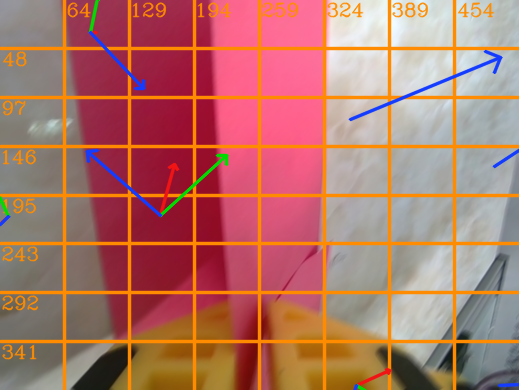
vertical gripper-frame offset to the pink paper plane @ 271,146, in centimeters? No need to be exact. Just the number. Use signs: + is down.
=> -4
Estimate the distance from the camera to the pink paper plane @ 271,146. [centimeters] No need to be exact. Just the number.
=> 11
